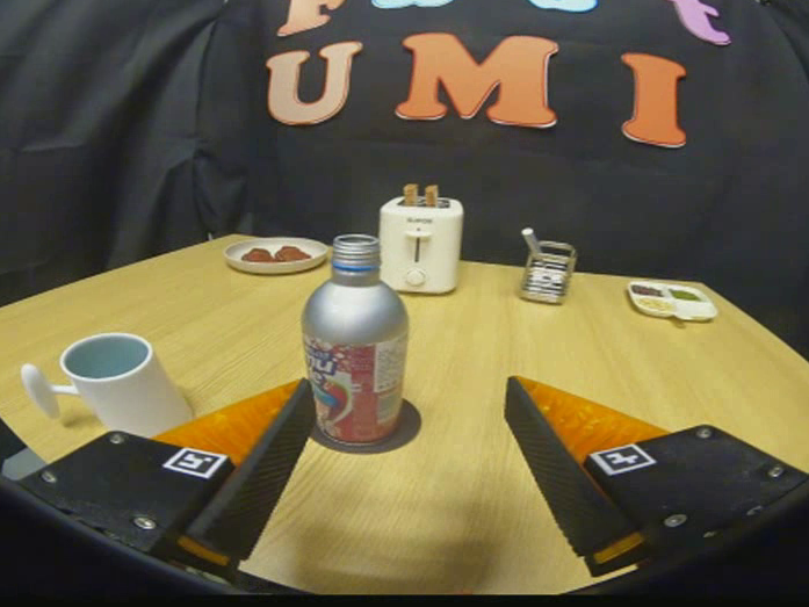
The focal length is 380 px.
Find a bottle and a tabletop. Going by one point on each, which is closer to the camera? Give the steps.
Bottle: at (355, 345), depth ≈ 20.0 cm
Tabletop: at (459, 368), depth ≈ 38.5 cm
Compare the depths: 20.0 < 38.5
Answer: bottle
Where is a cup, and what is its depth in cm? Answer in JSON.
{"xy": [116, 384], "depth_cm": 17.4}
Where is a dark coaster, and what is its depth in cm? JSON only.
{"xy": [401, 434], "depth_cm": 27.4}
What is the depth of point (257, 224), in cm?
101.2
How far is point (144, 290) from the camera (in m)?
0.506
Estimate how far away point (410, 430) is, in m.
0.282
